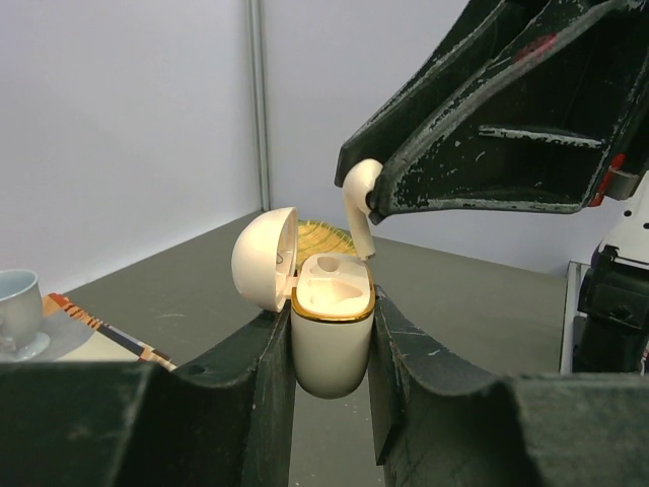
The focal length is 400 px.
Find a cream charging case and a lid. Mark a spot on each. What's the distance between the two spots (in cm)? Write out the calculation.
Cream charging case: pixel (332, 296), depth ≈ 11.5 cm
Lid: pixel (265, 254), depth ≈ 10.9 cm
Offset in the image plane ≈ 2.2 cm
Depth offset = 11.5 - 10.9 = 0.6 cm
Straight-line distance = sqrt(offset in the image plane^2 + depth offset^2) = sqrt(2.2^2 + 0.6^2) = 2.3 cm
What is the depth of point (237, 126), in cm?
94.2
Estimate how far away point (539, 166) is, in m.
0.14
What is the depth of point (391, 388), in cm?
7.7
